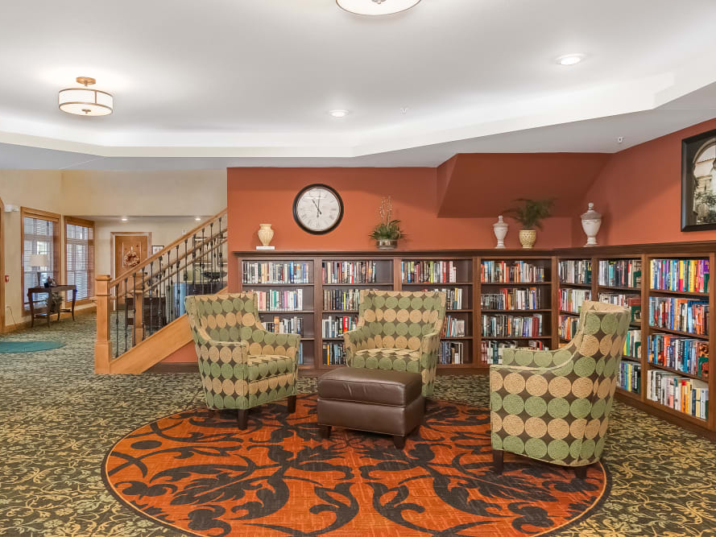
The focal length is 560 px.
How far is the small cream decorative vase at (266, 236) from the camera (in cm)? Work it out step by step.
Edges: (265, 223), (265, 249)
Physical size ≈ 33.1 cm
Size in the image = 249 − 223 = 26 px
Distance = focal length × physical size / size in the image = 560 × 33.1 / 26 = 712.9 cm
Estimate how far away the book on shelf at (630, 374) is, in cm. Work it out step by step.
Edges: (629, 361), (629, 391)
Physical size ≈ 29.7 cm
Size in the image = 391 − 361 = 30 px
Distance = focal length × physical size / size in the image = 560 × 29.7 / 30 = 554.4 cm
